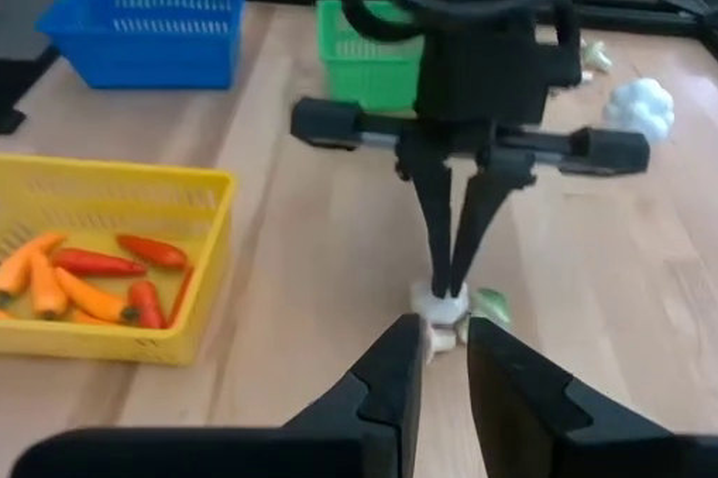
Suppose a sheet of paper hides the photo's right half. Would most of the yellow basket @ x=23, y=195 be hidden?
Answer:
no
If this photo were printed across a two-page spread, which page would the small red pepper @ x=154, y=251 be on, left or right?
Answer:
left
